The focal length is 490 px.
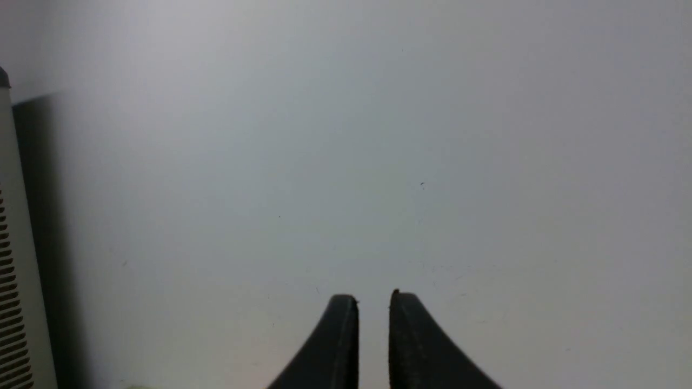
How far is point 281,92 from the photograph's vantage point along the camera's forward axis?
0.55 meters

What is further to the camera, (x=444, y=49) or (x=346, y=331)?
(x=444, y=49)

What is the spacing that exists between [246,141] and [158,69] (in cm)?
14.1

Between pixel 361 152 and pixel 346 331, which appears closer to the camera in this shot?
pixel 346 331

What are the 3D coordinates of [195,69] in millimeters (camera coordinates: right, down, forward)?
(-189, -157, 578)

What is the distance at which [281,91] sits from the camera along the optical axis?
21.72 inches

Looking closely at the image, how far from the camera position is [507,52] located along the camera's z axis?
1.558 ft

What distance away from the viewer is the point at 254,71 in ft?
1.83

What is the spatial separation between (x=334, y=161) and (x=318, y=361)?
1.528 feet

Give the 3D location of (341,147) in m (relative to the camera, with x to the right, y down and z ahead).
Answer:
(-0.016, -0.062, 0.540)

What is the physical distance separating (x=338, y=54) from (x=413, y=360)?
47.8 cm

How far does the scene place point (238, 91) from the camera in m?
0.57

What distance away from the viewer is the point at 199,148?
594 mm

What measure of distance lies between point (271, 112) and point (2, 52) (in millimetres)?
404

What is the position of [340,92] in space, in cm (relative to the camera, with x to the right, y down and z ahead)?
(-1.7, -12.1, 53.2)

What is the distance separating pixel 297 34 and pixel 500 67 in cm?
21.9

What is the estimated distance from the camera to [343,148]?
0.54 metres

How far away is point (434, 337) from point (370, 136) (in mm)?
442

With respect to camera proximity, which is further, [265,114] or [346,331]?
[265,114]

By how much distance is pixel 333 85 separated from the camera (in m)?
0.53

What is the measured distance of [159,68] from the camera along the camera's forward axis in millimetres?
591
